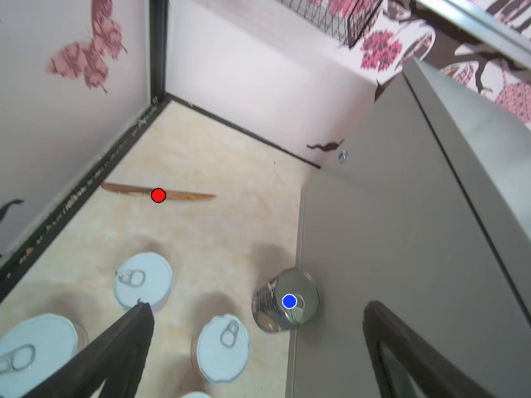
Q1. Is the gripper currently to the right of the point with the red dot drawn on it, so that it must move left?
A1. yes

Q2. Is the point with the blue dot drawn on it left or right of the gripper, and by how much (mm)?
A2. 52 mm to the right to line up with the point with the blue dot drawn on it.

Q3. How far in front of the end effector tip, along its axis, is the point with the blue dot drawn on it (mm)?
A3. That'd be 158 mm.

